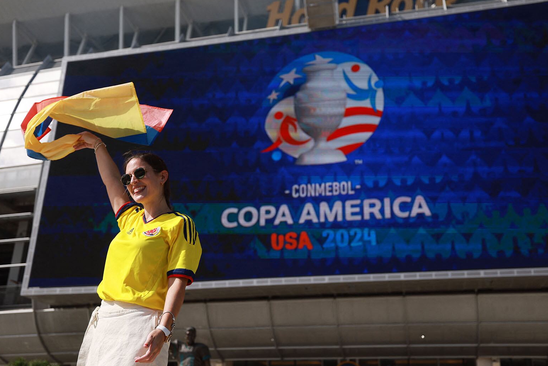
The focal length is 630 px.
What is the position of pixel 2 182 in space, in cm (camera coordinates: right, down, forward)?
(-794, -3, 1834)

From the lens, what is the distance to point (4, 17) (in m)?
22.8

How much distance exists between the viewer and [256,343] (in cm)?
1616

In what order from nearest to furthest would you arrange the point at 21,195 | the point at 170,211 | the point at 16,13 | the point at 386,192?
the point at 170,211
the point at 386,192
the point at 21,195
the point at 16,13

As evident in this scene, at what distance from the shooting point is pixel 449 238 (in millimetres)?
13629

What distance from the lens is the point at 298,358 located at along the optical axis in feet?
54.5

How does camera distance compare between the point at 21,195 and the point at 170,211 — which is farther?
the point at 21,195

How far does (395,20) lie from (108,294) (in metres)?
14.4

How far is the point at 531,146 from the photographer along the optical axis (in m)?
14.1

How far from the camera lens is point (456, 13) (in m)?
15.7

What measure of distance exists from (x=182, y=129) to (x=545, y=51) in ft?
29.4

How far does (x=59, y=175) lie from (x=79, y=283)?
300 centimetres

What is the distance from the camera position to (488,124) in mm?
14482

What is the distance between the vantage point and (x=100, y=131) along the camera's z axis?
3.54 m

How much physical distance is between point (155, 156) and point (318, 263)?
10957 mm

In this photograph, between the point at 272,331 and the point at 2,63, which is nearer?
the point at 272,331

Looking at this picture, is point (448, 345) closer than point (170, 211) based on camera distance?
No

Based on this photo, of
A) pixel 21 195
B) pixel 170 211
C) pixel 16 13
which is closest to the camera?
pixel 170 211

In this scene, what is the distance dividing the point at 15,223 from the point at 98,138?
16.2 meters

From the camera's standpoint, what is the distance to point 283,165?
15061 mm

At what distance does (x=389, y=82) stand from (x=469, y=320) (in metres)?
6.01

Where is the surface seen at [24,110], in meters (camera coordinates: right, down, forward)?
(-7.81, -2.26, 19.68)

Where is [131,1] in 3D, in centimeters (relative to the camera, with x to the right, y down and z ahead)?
(-491, -628, 2168)
